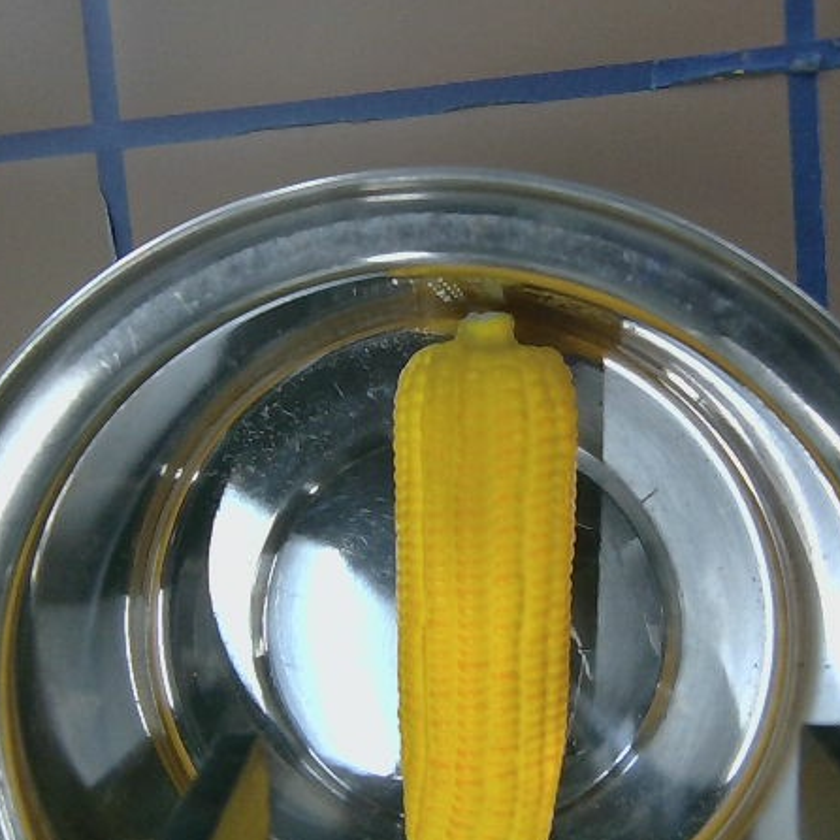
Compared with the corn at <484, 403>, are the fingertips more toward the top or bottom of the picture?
bottom
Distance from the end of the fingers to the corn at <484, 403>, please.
8.8 cm
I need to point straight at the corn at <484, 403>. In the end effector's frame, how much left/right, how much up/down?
0.7 cm left / 5.9 cm up
